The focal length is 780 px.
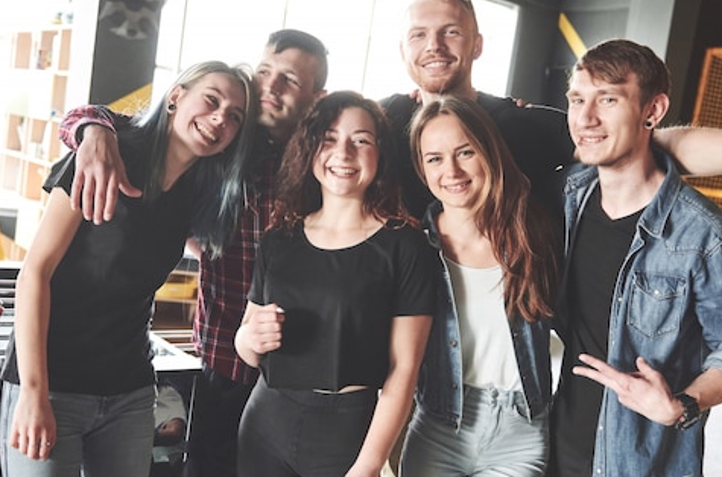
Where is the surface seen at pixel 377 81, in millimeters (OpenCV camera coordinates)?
(202, -1893, 9433)

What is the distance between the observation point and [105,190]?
171cm

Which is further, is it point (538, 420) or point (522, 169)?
point (522, 169)

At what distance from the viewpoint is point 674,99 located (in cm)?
885

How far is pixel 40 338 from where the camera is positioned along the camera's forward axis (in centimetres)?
169

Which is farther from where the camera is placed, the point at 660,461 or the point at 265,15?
the point at 265,15

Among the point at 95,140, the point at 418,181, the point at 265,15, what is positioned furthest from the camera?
the point at 265,15

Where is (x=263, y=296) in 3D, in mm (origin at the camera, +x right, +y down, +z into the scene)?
(-237, 143, 1900)

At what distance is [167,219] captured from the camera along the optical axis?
1881 mm

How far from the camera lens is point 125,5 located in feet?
19.4

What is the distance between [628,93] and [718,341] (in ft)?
2.00

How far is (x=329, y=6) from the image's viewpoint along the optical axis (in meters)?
8.83

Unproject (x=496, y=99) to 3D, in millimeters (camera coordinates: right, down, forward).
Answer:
(440, -452, 2546)

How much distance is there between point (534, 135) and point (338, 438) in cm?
114

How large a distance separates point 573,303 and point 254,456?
875mm

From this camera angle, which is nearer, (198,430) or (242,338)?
(242,338)

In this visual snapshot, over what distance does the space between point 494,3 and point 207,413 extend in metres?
8.66

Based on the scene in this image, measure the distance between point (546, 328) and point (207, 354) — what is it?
40.5 inches

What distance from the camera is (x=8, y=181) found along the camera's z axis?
8.58m

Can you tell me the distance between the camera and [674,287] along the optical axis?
71.1 inches

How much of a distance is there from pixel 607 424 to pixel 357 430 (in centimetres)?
60

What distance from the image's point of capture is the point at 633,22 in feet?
29.6

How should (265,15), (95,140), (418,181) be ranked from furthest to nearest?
(265,15) → (418,181) → (95,140)
